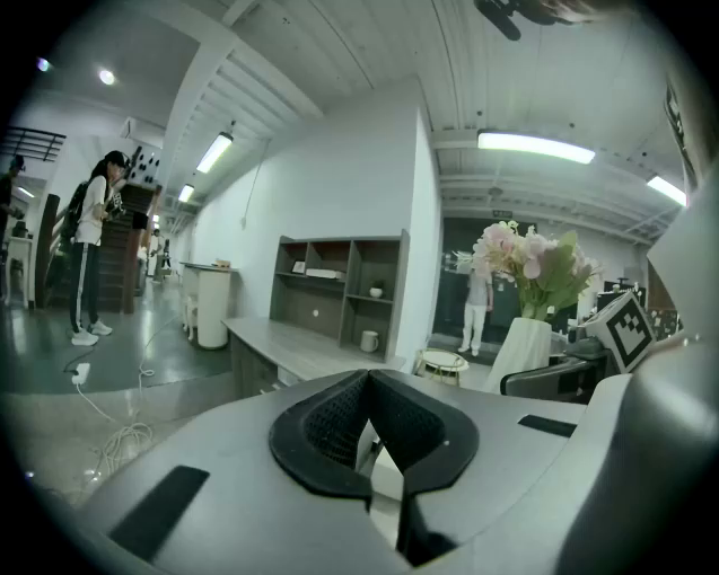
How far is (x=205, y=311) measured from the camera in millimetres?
1204

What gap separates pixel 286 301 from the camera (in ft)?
4.034

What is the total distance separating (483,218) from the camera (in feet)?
8.345

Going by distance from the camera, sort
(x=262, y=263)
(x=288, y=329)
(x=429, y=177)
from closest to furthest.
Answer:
1. (x=288, y=329)
2. (x=429, y=177)
3. (x=262, y=263)

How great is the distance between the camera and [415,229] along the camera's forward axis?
3.077 feet

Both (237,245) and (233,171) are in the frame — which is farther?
(233,171)

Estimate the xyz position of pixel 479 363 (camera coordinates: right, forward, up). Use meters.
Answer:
(1.795, 2.124, -1.151)

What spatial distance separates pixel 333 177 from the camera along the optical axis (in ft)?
3.656

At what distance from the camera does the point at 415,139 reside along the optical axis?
0.830 meters

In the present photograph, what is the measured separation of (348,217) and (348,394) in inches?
42.11

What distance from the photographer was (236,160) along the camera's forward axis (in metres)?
2.142

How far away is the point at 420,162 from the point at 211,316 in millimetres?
2055

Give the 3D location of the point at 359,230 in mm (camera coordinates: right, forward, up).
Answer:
(0, 982, 339)

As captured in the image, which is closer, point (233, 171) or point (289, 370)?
point (289, 370)

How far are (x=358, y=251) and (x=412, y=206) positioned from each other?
38.4 cm

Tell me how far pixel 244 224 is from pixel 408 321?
2092 mm

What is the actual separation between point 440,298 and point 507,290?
3.803ft

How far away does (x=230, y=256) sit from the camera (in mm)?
1905

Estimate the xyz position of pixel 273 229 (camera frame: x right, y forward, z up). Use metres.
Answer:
(-0.788, 1.428, 0.534)

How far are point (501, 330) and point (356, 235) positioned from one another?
2892 millimetres

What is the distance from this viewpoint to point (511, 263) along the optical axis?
15.0 cm

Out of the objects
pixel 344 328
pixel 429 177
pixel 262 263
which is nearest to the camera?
pixel 344 328

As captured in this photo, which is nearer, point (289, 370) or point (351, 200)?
point (289, 370)
